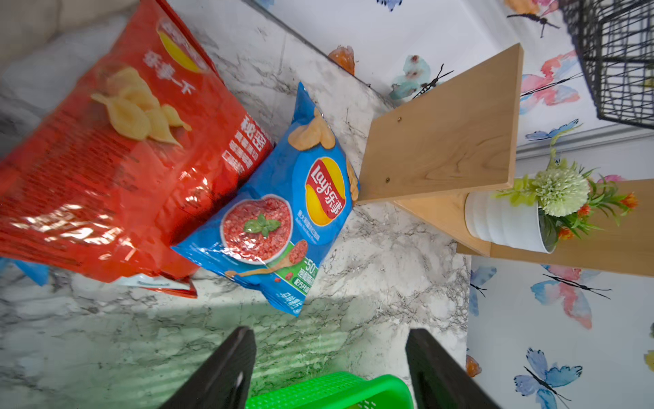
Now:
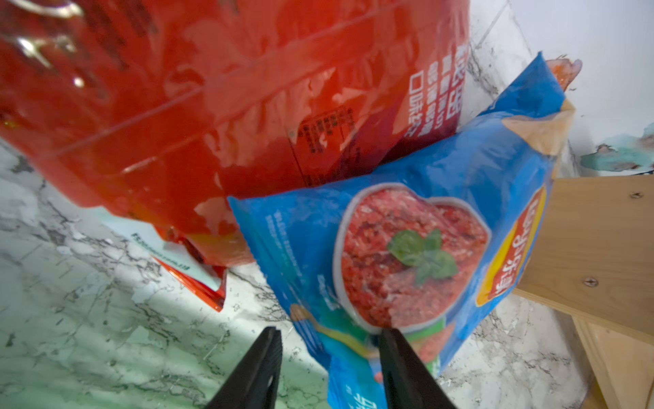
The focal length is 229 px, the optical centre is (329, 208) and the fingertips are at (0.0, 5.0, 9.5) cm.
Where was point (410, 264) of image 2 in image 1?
[257, 231]
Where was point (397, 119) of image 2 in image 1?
[228, 173]
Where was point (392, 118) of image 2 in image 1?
[225, 174]
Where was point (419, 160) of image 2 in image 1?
[249, 183]
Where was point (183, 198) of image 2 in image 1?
[153, 257]
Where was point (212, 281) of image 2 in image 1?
[184, 285]
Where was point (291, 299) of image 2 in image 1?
[222, 271]
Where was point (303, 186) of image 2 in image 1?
[201, 223]
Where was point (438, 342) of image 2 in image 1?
[298, 252]
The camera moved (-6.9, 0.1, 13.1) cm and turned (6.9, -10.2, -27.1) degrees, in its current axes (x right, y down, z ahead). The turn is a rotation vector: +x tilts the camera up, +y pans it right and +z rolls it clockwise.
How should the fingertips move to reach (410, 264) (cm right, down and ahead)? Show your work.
In image 1: (257, 231)
Lens distortion: small
Without the rotation = (257, 231) rotated by (-6.9, 10.2, 27.1) degrees = (289, 232)
Disparity in x = 289 − 410 = -121 px
Pixels from centre = 289 − 329 = -40 px
Depth = (focal length × move right − pixels from centre × move ahead) ÷ disparity = (229 × (-6.9) − (-40) × 13.1) ÷ (-121) = (-1580.1 − (-524)) ÷ (-121) = -1056.1 ÷ (-121) = 8.7 cm
Right of the camera = (x − centre x) × depth ÷ focal length = (410 − 329) × 8.7 ÷ 229 = 3.1 cm
Down from the camera = (y − centre y) × depth ÷ focal length = (264 − 208) × 8.7 ÷ 229 = 2.1 cm
Offset = (right, down, depth) − fingertips = (3.1, 2.1, 8.7) − (0.0, 5.0, 9.5) = (3.1, -2.9, -0.8) cm
Between the fingers? no
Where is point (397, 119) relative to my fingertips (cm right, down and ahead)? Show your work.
In image 1: (228, 173)
Lens distortion: small
Without the rotation = (228, 173) rotated by (-6.9, 10.2, 27.1) degrees = (292, 171)
Disparity in x = 292 − 397 = -105 px
Pixels from centre = 292 − 329 = -37 px
Depth = (focal length × move right − pixels from centre × move ahead) ÷ disparity = (229 × (-6.9) − (-37) × 13.1) ÷ (-105) = (-1580.1 − (-484.7)) ÷ (-105) = -1095.4 ÷ (-105) = 10.4 cm
Right of the camera ≈ 3.1 cm
Down from the camera ≈ -3.8 cm
Offset = (right, down, depth) − fingertips = (3.1, -3.8, 10.4) − (0.0, 5.0, 9.5) = (3.1, -8.8, 0.9) cm
Between the fingers? no
